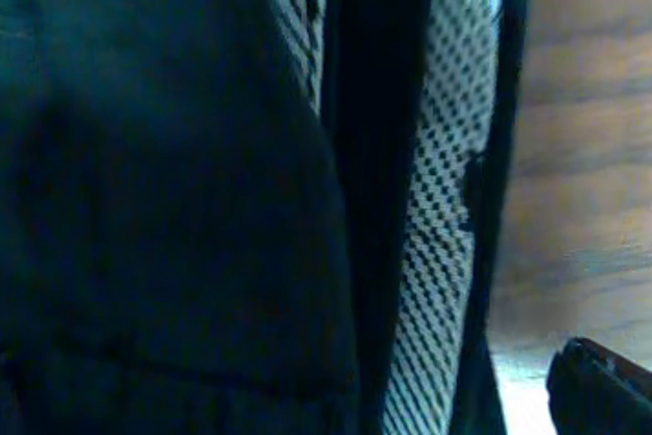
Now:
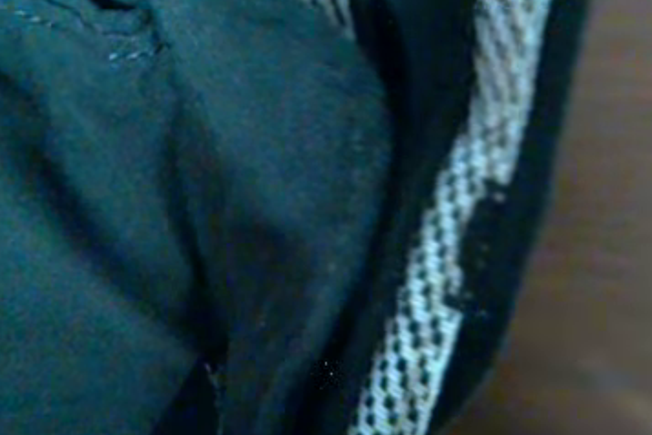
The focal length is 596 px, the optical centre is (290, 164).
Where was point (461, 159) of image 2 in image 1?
moved
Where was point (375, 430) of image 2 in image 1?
on the gripper
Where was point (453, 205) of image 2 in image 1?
moved
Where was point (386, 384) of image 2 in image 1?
moved
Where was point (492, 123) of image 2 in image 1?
moved
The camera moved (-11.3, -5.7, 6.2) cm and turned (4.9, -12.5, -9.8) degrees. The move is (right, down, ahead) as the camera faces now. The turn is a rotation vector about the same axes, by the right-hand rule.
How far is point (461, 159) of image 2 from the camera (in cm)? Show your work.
Match in image 1: it moved, so can't triangulate
Estimated depth ≈ 6.3 cm
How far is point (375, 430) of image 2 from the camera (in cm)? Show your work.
Match in image 1: it moves with the camera, so can't triangulate
Estimated depth ≈ 6.6 cm
